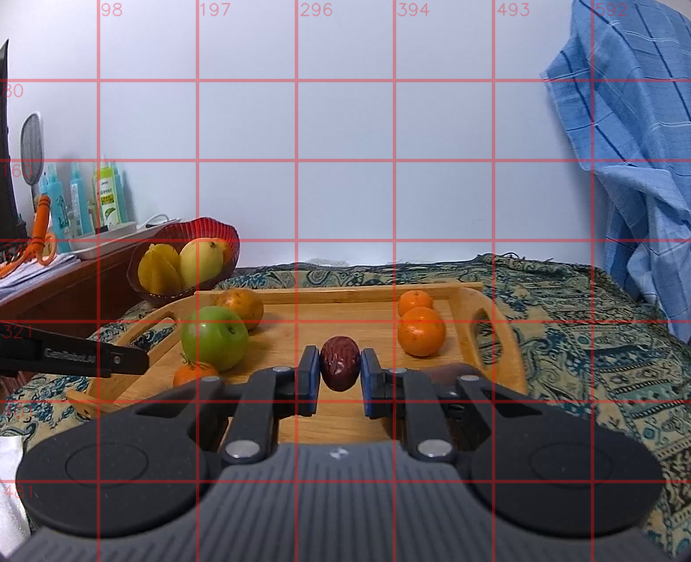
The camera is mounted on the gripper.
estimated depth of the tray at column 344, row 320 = 35.3cm
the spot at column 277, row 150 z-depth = 65.4cm
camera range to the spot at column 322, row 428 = 20.8cm
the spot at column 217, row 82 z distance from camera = 62.1cm
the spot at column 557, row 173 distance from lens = 55.3cm
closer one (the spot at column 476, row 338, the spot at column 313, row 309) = The spot at column 476, row 338
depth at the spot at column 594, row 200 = 54.8cm
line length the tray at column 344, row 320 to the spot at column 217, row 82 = 63.9cm
